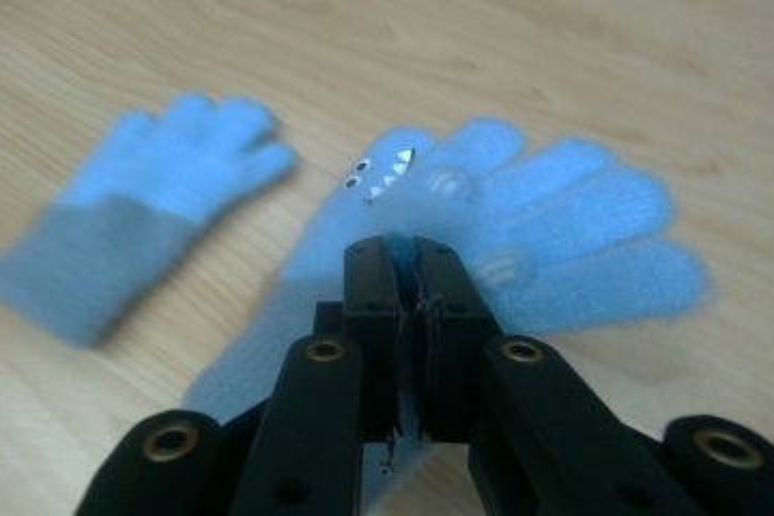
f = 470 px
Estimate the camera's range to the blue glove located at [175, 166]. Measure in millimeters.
Close to 199 millimeters.
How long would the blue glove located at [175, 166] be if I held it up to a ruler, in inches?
Roughly 5.0 inches at its longest.
